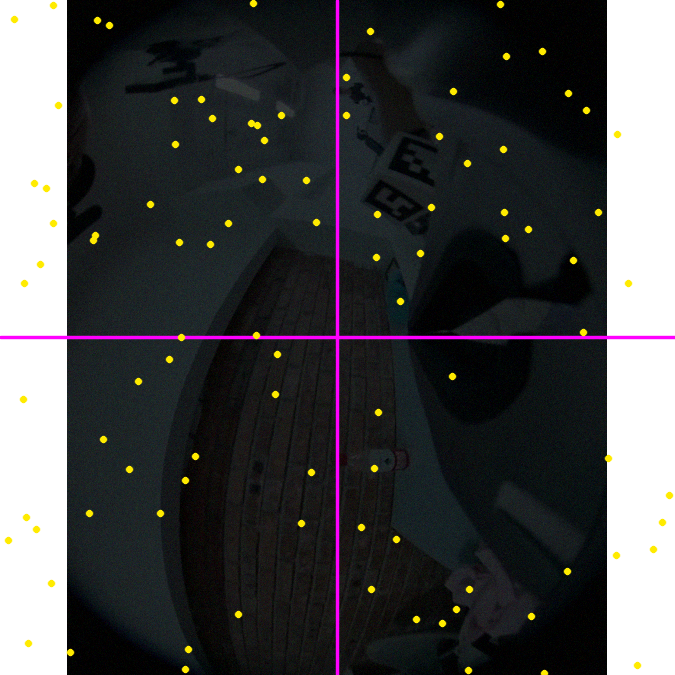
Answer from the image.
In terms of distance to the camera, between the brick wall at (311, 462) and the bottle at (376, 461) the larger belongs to the brick wall.
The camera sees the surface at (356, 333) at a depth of 66.9 cm.
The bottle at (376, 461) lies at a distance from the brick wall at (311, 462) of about 20.2 cm.
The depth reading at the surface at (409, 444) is 40.6 cm.
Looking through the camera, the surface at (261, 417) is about 45.0 cm away.
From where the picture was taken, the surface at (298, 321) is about 65.3 cm away.
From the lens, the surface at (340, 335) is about 65.1 cm away.
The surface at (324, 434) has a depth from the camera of 45.7 cm.
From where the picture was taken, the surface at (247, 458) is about 37.8 cm away.
